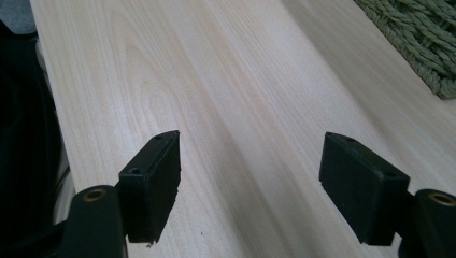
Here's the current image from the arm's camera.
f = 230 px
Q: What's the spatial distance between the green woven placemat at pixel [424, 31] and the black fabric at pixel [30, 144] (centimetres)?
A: roughly 33.4 centimeters
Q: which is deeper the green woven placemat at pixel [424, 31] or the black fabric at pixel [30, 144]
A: the black fabric
